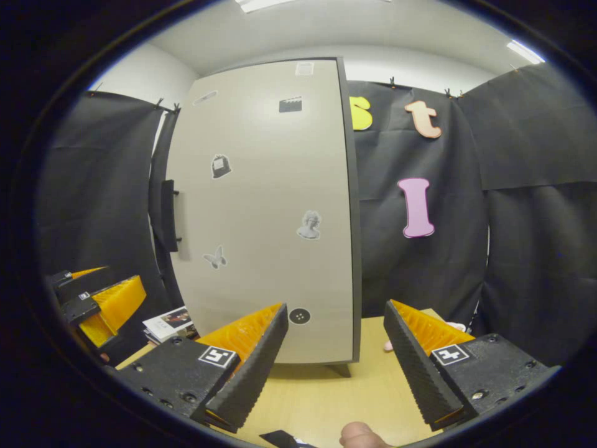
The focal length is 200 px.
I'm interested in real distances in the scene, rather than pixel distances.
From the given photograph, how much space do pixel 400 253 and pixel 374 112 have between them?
0.876 metres

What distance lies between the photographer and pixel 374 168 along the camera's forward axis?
90.3 cm

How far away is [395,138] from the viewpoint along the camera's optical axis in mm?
859

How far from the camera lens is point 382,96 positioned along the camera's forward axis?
862 mm

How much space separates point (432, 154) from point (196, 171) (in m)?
1.027

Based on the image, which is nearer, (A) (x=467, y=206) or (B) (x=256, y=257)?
(B) (x=256, y=257)

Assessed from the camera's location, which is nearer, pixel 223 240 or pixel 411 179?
pixel 223 240

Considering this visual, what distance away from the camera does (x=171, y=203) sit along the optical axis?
0.352 meters

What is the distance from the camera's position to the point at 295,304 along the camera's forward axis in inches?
14.01

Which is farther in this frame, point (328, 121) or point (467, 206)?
point (467, 206)

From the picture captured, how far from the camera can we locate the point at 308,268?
0.349 m

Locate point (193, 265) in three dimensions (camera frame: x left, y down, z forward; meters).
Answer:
(0.227, 0.095, 0.374)

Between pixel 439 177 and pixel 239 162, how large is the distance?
929mm

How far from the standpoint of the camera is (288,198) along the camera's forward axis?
1.136ft

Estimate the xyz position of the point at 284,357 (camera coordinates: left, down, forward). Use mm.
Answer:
(48, 346, 365)

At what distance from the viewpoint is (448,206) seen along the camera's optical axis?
30.85 inches

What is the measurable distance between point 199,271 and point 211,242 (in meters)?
0.079

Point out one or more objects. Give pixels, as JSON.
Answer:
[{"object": "photo cover", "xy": [168, 322]}]
